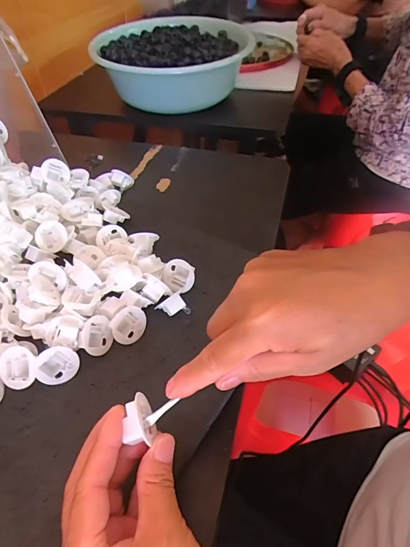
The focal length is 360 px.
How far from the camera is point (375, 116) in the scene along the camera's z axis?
0.75 m

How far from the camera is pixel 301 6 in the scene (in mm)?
1428

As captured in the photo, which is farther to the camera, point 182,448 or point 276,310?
point 182,448

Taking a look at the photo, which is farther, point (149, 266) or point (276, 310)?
point (149, 266)

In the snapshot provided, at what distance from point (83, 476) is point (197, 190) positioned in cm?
37.9

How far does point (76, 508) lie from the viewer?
0.592 feet

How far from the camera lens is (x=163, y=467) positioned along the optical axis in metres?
0.21

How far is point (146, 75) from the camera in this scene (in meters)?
0.59

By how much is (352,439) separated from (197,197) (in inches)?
14.55

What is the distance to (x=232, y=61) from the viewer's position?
623 mm

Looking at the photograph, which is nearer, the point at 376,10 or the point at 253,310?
the point at 253,310

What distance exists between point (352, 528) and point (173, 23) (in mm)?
881

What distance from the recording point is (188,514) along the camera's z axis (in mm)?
241

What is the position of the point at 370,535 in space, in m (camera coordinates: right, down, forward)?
(0.132, 0.210, 0.287)

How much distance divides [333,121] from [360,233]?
320mm

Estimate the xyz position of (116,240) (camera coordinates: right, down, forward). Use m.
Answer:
(-0.094, -0.036, 0.382)

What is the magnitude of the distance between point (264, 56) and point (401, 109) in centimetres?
34.3

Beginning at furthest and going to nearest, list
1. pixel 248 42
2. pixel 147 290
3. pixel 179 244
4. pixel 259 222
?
pixel 248 42
pixel 259 222
pixel 179 244
pixel 147 290

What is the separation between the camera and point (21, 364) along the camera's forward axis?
28.5 cm

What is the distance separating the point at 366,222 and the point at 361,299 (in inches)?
34.99

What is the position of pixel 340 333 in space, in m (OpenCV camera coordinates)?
(0.072, 0.032, 0.190)

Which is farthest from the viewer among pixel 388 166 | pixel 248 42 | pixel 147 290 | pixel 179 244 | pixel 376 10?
pixel 376 10

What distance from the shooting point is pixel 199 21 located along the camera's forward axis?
737 millimetres
